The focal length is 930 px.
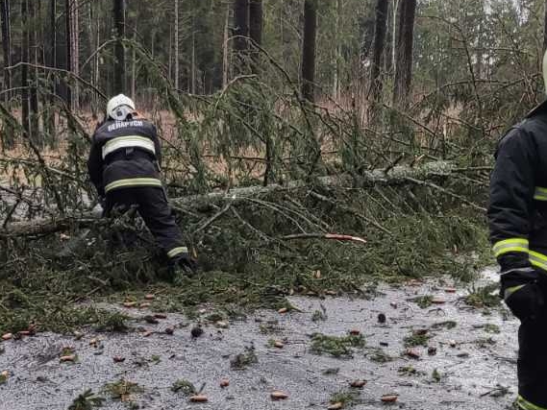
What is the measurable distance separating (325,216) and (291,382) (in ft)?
13.8

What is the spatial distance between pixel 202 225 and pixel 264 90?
2.00 m

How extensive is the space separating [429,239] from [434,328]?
285 centimetres

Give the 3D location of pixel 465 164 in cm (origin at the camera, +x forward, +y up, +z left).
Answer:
(1081, 45, -217)

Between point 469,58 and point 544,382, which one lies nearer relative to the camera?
point 544,382

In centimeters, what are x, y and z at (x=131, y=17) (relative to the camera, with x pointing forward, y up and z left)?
(3463, 691, 528)

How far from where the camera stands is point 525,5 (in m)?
33.0

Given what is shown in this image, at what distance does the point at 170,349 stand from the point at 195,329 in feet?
1.38

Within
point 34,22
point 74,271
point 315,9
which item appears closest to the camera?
point 74,271

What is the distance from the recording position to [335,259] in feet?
27.6

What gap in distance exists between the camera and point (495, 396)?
5146mm

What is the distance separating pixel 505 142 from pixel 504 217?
336 millimetres

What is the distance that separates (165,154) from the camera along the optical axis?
30.6 feet

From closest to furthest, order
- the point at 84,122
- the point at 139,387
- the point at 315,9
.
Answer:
the point at 139,387 < the point at 84,122 < the point at 315,9

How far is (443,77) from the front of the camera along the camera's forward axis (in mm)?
15021

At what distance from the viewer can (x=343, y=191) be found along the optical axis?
9.56 m

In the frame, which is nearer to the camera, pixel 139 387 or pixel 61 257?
pixel 139 387

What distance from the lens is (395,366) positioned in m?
5.72

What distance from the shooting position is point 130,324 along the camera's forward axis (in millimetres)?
6663

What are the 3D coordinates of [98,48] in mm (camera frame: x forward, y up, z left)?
(9031, 1511, 1698)

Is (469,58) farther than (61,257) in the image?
Yes

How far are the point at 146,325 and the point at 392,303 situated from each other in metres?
1.99

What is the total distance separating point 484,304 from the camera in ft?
23.9
